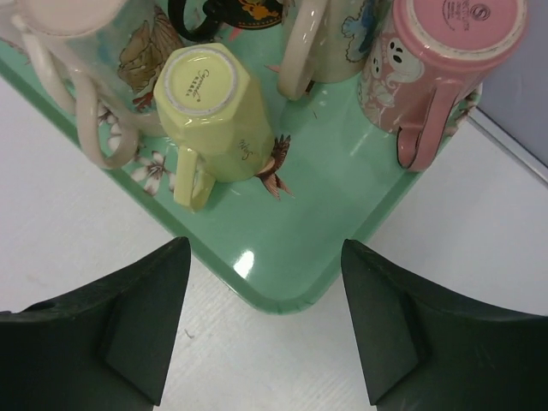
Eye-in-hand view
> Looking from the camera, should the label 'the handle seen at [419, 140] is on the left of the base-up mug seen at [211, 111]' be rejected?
Yes
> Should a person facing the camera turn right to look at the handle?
No
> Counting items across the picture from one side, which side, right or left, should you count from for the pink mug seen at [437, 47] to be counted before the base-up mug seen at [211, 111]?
Right
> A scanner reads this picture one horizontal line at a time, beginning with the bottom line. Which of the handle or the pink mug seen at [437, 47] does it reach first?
The handle
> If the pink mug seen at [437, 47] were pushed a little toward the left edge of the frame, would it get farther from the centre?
No
